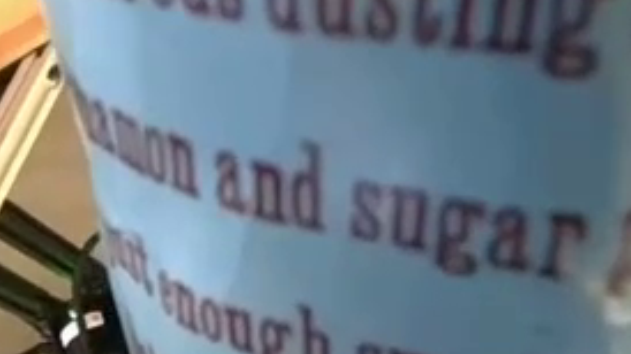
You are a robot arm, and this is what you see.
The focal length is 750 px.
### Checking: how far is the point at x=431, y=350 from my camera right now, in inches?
~2.0 in

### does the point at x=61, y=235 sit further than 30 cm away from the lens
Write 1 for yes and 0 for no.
1

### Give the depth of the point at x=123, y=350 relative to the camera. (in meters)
~0.610 m

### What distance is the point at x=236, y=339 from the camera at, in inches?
~2.2 in

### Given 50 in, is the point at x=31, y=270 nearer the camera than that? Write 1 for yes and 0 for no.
1

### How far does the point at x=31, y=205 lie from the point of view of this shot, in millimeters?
~534 mm

